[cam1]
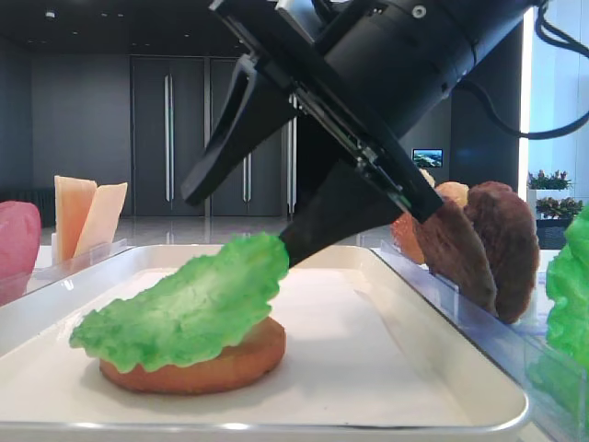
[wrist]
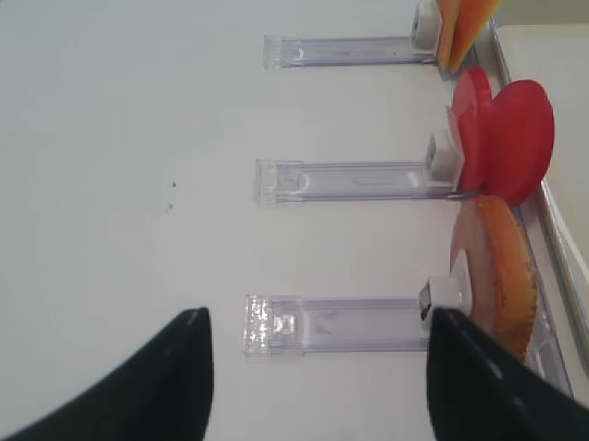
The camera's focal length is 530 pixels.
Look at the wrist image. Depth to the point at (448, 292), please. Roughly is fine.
267 mm, roughly.
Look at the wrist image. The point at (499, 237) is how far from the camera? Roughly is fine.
Maybe 235 mm.
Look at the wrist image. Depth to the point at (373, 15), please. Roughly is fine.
About 474 mm.
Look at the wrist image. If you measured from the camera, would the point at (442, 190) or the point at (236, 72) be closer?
That's the point at (442, 190).
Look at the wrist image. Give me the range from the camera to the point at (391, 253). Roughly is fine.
Close to 339 mm.
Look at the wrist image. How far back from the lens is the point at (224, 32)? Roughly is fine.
Looks like 476 mm.
